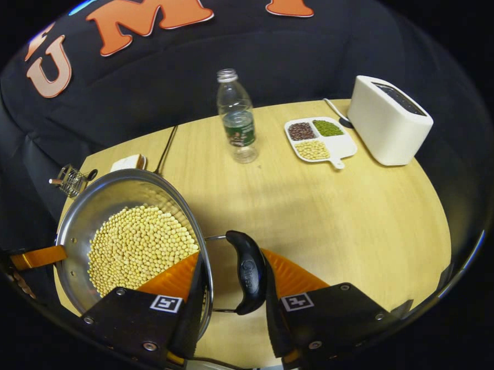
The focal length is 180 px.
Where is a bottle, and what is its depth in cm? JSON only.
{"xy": [234, 101], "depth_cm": 26.9}
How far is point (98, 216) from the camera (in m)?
0.220
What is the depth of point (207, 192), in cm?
37.1
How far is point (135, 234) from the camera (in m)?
0.203
